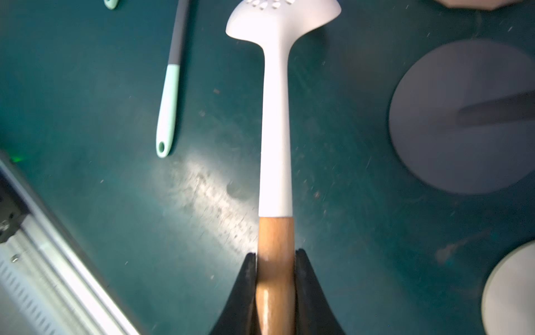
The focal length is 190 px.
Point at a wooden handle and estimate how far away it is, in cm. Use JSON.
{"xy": [275, 286], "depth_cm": 7.0}
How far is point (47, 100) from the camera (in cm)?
27.8
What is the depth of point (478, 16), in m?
0.182
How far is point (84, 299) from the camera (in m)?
0.270
